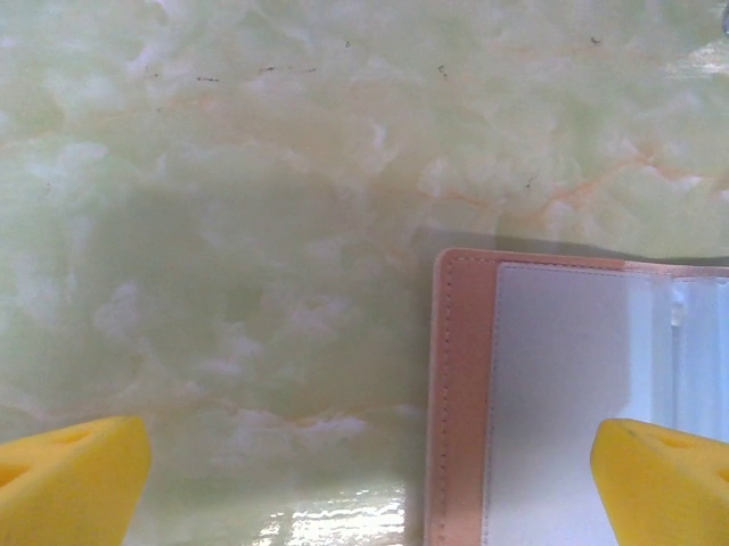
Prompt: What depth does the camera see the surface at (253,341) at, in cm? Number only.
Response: 12.0

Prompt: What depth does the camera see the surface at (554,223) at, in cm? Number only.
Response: 13.7

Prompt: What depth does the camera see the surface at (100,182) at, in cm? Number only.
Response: 11.6

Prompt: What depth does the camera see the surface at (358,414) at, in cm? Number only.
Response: 12.3

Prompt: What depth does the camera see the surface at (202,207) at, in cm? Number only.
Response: 12.0

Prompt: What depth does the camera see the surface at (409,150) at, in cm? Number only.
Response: 13.0

